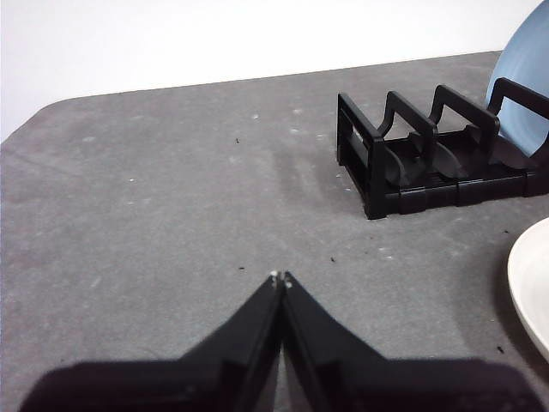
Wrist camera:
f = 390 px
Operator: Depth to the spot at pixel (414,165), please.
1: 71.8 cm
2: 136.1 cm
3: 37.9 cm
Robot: 3
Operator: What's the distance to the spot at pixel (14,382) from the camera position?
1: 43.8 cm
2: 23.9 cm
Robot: 2
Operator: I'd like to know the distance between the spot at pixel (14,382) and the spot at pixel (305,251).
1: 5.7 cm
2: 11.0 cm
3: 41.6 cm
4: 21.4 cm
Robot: 4
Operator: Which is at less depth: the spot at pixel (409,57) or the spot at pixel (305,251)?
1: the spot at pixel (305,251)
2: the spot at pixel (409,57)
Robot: 1
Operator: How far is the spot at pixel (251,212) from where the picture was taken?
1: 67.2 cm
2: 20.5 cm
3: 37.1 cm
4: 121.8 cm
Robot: 3
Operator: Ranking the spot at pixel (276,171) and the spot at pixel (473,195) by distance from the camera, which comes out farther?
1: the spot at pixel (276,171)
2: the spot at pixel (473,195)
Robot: 1
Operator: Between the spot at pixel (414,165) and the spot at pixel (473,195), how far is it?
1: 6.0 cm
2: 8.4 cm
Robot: 1
